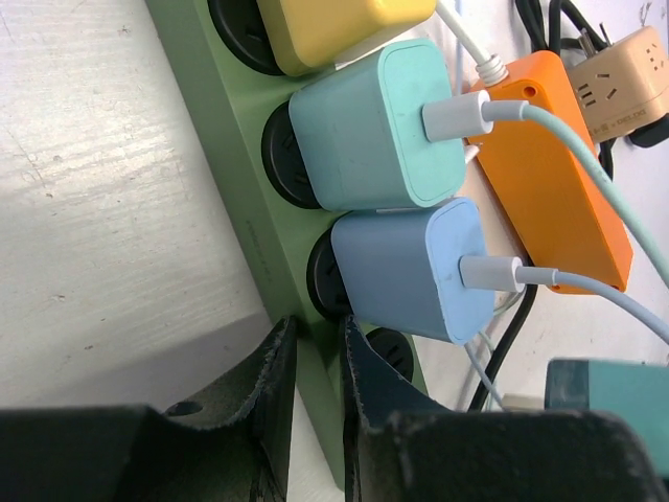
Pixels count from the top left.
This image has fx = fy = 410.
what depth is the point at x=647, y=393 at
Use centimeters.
12.9 centimeters.
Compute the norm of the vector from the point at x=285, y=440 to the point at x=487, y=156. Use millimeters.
204 millimeters.
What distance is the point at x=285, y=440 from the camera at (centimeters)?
9.3 centimeters.
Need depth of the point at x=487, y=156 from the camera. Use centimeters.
24.1 centimeters.
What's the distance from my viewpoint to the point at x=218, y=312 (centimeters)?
14.6 centimeters.
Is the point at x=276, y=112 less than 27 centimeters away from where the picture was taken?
Yes.
